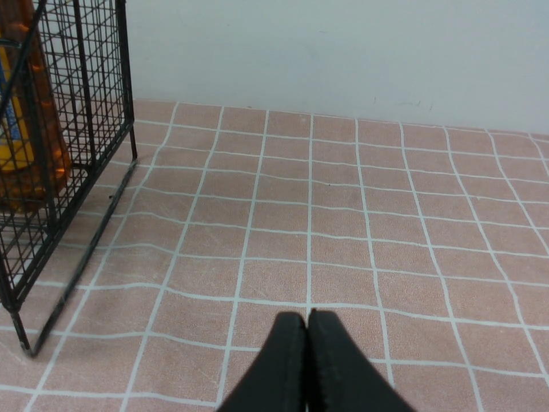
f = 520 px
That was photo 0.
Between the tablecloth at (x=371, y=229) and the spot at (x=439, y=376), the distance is 14.2 centimetres.
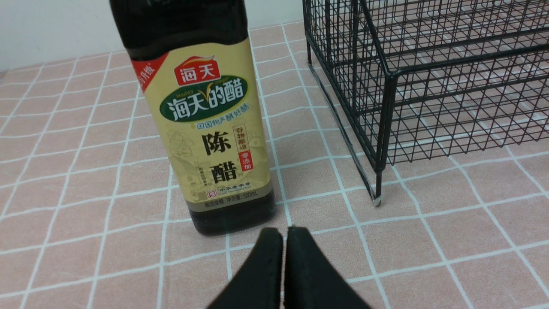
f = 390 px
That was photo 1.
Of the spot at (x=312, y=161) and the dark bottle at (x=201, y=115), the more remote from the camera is the spot at (x=312, y=161).
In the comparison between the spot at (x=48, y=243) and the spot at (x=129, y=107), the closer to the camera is the spot at (x=48, y=243).
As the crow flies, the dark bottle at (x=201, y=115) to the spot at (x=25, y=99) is 37.8 centimetres.
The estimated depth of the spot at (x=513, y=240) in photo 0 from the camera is 42.8 centimetres.
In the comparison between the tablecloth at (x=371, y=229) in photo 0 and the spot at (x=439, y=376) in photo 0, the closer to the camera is the spot at (x=439, y=376) in photo 0.
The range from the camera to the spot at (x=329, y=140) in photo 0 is 55.0 centimetres.
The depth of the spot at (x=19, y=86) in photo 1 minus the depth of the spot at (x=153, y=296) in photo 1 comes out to 24.5 centimetres.
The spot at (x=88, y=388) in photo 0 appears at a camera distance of 28.6 centimetres.
